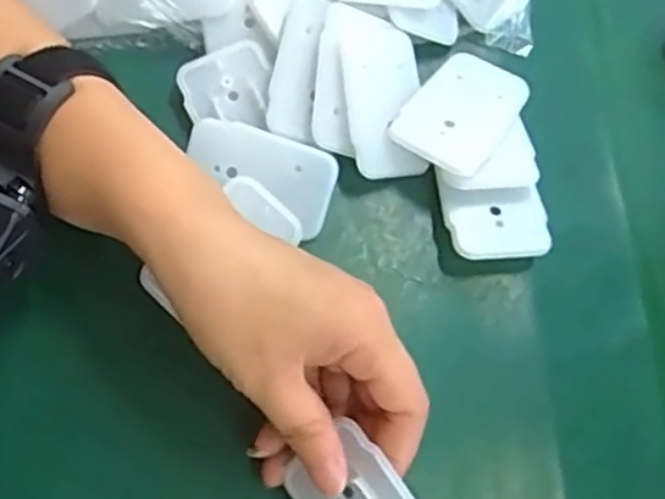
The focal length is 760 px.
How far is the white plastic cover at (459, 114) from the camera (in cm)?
35.6
